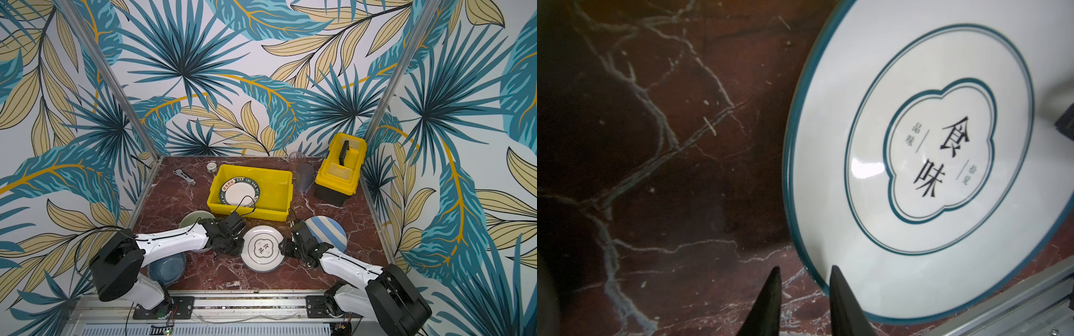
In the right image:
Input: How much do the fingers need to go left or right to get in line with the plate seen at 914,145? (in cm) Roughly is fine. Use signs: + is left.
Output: -7
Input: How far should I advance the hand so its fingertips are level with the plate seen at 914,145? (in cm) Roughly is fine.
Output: 4
